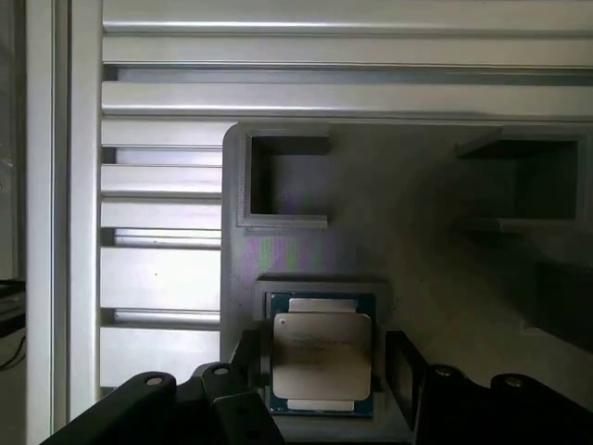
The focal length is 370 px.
Which of the spot at pixel [217, 341] or the spot at pixel [579, 300] is the shorter distance from the camera?
The spot at pixel [579, 300]
how far the spot at pixel [373, 302] from the spot at pixel [257, 203]
Give it in cm. No need to be exact. Write numbers in words.
Six centimetres
Work out how far the spot at pixel [576, 65] is from the camera's viewpoint. Give it in cm. No need to be exact. Write numbers in words.
Seventeen centimetres
Can you estimate how far the spot at pixel [321, 305] is from the spot at pixel [576, 65]? Give it in cm. No need to be exact. Write numbers in words.
Sixteen centimetres
How distant is the spot at pixel [445, 139] from the spot at pixel [217, 341]? Give it in cm. No need to be exact. Write numbers in words.
Fourteen centimetres
What depth would a depth sensor at the camera report for the spot at pixel [373, 302]? Give it in cm. No need to be exact. Write numbers in words.
Fifteen centimetres
Quick one: depth of the spot at pixel [445, 139]? Give it in cm. No need to be exact. Write numbers in words.
Sixteen centimetres
